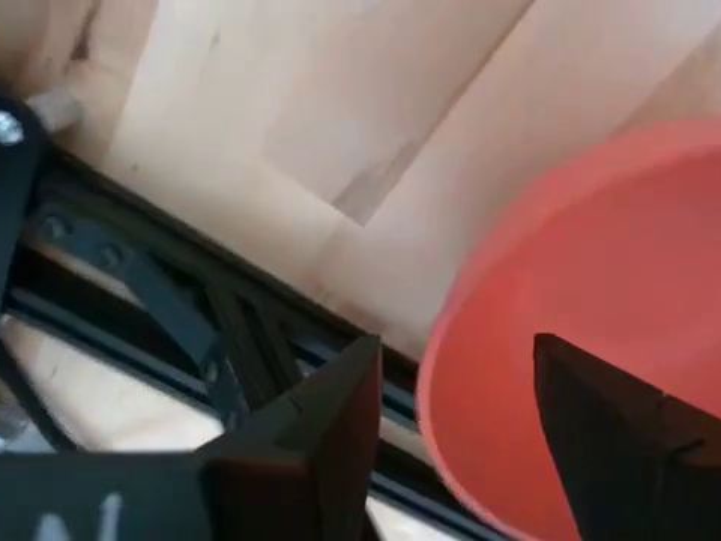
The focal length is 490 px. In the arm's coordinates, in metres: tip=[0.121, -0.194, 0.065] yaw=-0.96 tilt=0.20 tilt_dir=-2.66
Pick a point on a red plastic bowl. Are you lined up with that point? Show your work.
Red plastic bowl: at (691, 253)
Going straight down, the gripper lands at: (459, 321)
Gap right in the image ≈ 0.083 m
Gap up in the image ≈ -0.007 m, after correcting for the viewing angle (in raw pixels, the point is above the landing spot)
Image right, in the arm's axes = (cos(yaw), sin(yaw)) = (cos(-0.96), sin(-0.96)) = (0.574, -0.819)
Image up, in the arm's axes = (-sin(yaw), cos(yaw)) = (0.819, 0.574)
Move = gap right × image right + gap up × image up = 0.083 × (0.574, -0.819) + (-0.007) × (0.819, 0.574) = (0.042, -0.072) m
Goal = tip + move = (0.121, -0.194) + (0.042, -0.072) = (0.163, -0.266) m
Distance to move = √(0.042² + (-0.072)²) = 0.083 m
Lined up (within 0.02 m)? 0.083 ≥ 0.02, so no
